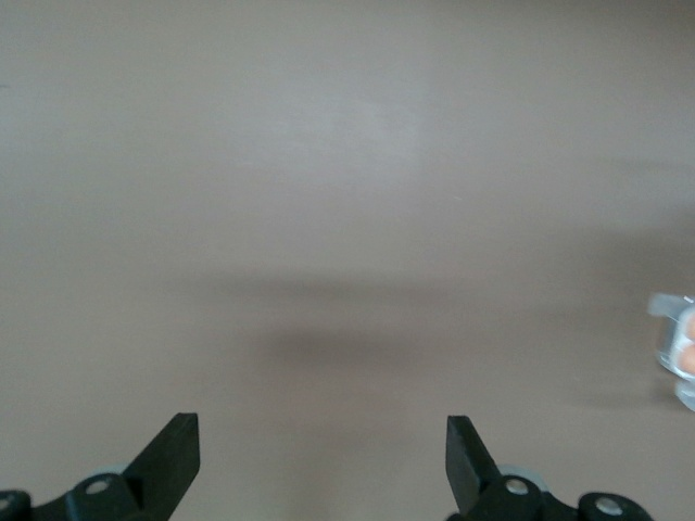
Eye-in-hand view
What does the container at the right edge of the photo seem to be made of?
Clear plastic
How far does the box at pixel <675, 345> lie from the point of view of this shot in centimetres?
56.3 centimeters.
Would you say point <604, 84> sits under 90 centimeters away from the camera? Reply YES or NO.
YES
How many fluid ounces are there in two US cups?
16 fluid ounces
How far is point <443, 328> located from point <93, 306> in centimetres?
About 47.8 centimeters apart.
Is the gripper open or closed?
The gripper is open.
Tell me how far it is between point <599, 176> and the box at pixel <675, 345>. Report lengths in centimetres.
That's roughly 25.3 centimeters.
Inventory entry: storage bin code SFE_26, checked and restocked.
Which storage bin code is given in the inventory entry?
The storage bin code is SFE_26.
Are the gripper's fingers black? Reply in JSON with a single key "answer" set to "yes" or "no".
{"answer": "yes"}
